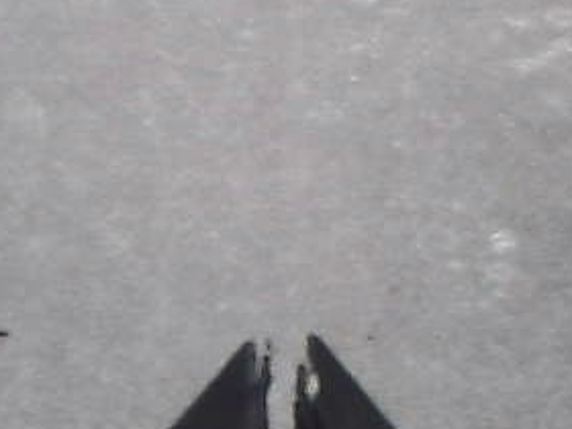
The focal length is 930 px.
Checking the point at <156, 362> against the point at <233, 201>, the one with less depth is the point at <156, 362>.
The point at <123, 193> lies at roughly 306 mm from the camera.
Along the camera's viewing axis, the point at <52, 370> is 252 mm out.
